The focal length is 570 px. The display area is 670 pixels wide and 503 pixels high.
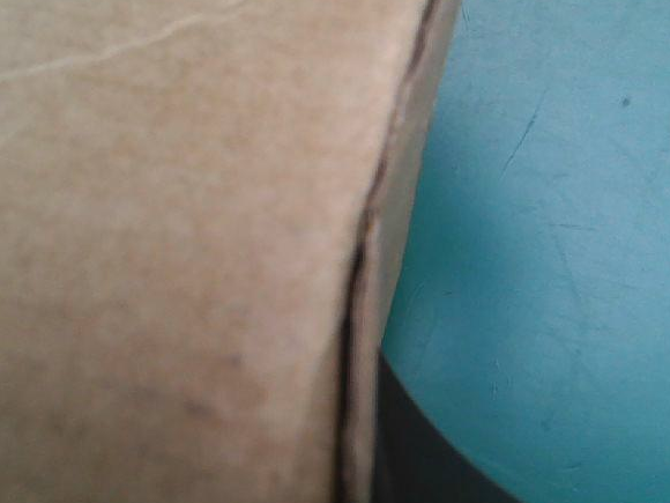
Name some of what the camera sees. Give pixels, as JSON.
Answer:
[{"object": "board", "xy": [159, 274]}]

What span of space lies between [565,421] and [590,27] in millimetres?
169

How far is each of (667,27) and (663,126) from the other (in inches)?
1.56

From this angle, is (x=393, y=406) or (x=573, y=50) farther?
(x=573, y=50)

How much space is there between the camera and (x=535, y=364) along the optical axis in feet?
0.841

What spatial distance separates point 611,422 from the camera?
0.829ft

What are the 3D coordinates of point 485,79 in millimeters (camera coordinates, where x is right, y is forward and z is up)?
(65, 246, 74)

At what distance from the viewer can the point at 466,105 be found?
249 millimetres

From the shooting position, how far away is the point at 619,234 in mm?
242

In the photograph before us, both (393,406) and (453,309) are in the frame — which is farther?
(453,309)

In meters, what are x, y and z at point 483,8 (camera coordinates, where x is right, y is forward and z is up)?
(0.063, 0.243, 0.104)

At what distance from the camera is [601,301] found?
247 millimetres

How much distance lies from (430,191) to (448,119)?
3.2cm

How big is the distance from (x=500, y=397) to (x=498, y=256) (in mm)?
64

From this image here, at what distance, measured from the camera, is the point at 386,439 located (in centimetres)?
8.3

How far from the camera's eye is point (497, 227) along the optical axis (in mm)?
252

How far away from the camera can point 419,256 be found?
26.0cm
